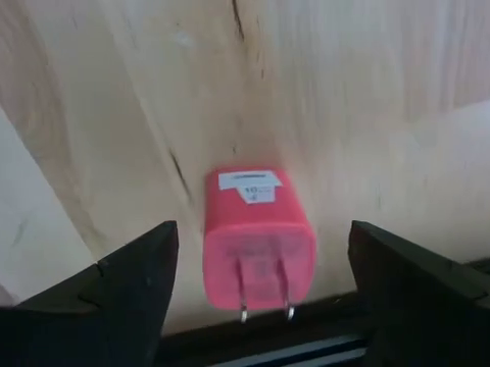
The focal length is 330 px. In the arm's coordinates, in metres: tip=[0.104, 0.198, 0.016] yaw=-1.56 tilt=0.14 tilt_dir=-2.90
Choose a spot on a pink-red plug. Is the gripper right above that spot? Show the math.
Pink-red plug: at (255, 240)
Where the gripper would land: (271, 238)
Gap right in the image ~ -0.006 m
Gap up in the image ~ 0.008 m
Image right, in the arm's axes = (cos(yaw), sin(yaw)) = (cos(-1.56), sin(-1.56)) = (0.011, -1.000)
Image up, in the arm's axes = (-sin(yaw), cos(yaw)) = (1.000, 0.011)
Move = gap right * image right + gap up * image up = -0.006 * (0.011, -1.000) + 0.008 * (1.000, 0.011) = (0.008, 0.006) m
Target = tip + move = (0.104, 0.198) + (0.008, 0.006) = (0.112, 0.204) m
Distance to move = sqrt(0.008**2 + 0.006**2) = 0.010 m
Lined up (within 0.02 m)? 0.010 < 0.02, so yes
